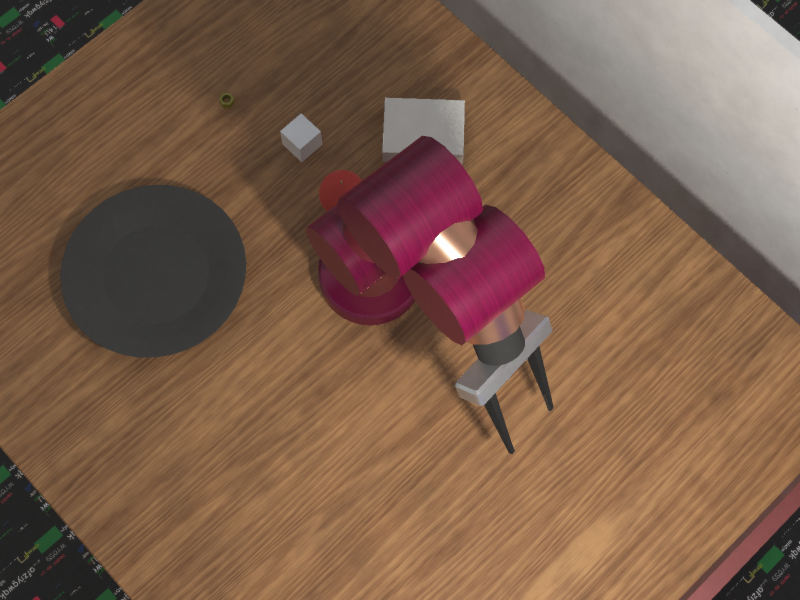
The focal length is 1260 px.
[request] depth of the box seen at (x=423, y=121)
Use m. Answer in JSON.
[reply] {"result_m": 1.82}
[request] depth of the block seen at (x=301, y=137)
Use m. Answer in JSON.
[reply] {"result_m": 1.80}
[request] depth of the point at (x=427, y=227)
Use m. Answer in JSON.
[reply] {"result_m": 1.35}
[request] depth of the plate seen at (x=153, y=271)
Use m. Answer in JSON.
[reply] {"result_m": 1.77}
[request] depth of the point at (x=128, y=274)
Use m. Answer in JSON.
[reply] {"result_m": 1.77}
